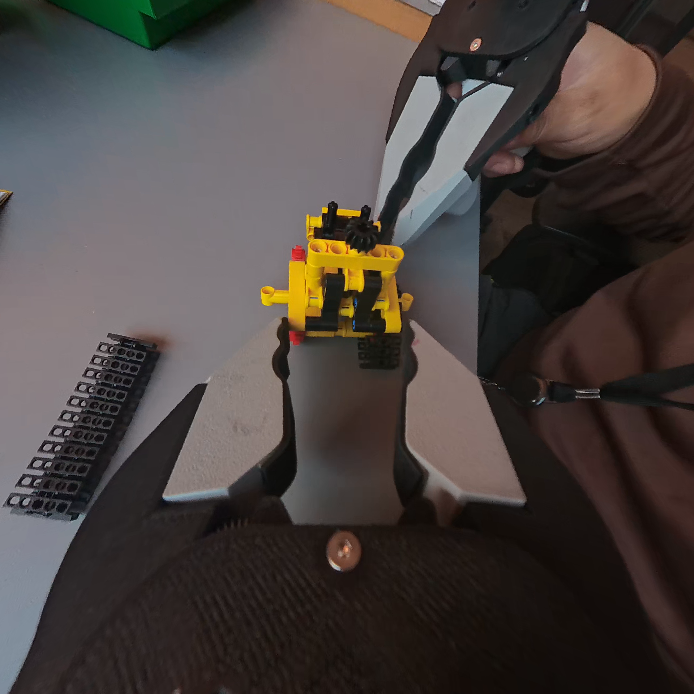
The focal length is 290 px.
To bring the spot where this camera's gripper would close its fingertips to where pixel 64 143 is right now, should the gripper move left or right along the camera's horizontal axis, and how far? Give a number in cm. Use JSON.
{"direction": "left", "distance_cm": 18.2}

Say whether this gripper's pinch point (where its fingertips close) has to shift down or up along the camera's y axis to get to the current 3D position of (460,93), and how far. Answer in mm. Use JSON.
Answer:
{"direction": "up", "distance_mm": 144}

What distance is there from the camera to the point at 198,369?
6.07 inches

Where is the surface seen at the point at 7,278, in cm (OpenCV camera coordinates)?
(-17.4, -3.5, 14.9)

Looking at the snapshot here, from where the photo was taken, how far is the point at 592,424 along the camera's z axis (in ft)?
0.73

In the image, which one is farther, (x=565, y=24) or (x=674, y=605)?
(x=674, y=605)

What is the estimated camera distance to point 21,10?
0.23 metres

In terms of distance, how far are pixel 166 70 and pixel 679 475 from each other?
1.544ft

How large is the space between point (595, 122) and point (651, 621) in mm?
303

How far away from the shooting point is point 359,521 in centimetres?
14.3

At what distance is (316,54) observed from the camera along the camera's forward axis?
0.30 meters

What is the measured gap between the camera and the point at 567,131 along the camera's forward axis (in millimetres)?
187

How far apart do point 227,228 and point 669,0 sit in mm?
1075

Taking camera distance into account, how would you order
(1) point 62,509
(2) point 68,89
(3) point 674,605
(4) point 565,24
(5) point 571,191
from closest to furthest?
(1) point 62,509
(4) point 565,24
(3) point 674,605
(2) point 68,89
(5) point 571,191

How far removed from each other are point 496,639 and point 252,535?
0.131 feet

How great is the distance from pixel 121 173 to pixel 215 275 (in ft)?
0.32

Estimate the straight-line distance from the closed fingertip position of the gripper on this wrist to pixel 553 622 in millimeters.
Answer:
127

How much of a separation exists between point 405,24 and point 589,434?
48.6cm

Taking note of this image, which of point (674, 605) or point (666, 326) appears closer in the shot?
point (674, 605)

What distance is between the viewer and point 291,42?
29.6 cm

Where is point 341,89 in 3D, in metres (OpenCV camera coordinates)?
(-0.005, -0.252, 0.285)

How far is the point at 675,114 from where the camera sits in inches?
7.09

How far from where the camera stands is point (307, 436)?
0.15 m

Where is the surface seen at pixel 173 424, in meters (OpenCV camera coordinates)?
(-0.046, 0.021, 0.078)

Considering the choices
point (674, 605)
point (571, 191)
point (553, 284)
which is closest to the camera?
point (674, 605)

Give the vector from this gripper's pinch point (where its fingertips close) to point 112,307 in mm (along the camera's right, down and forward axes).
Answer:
(-125, -6, 3)

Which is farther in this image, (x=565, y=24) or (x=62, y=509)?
(x=565, y=24)
